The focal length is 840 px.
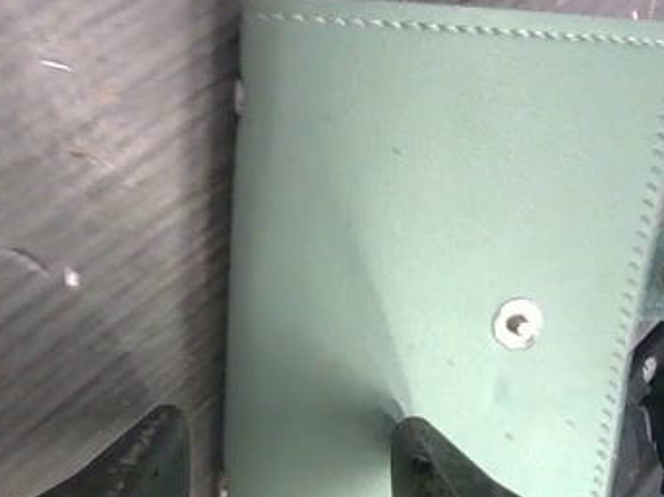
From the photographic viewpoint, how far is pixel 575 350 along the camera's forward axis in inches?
6.09

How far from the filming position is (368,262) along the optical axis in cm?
14.3

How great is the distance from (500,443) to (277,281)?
53 millimetres

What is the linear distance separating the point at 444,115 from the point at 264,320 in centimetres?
4.5

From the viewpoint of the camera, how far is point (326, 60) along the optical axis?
0.439 ft

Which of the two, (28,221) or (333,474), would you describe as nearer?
(28,221)

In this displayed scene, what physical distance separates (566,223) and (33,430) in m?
0.097

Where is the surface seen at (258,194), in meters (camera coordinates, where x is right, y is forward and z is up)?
(-0.012, 0.139, 0.009)

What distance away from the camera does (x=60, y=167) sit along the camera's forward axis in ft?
0.425

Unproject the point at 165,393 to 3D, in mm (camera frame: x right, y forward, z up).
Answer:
(-31, 151, -27)

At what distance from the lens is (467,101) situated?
0.138 meters

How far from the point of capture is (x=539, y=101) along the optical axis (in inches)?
5.55

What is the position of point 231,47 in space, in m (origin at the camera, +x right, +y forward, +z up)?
(-0.017, 0.145, 0.034)

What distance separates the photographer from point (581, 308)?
15.3cm

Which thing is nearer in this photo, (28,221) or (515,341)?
(28,221)

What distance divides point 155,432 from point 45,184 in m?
0.042

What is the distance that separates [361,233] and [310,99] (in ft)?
0.076

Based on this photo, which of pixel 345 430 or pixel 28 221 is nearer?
pixel 28 221

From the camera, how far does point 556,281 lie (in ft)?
0.493

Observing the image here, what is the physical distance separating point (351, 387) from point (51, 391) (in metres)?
0.052

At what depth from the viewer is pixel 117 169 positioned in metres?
0.136
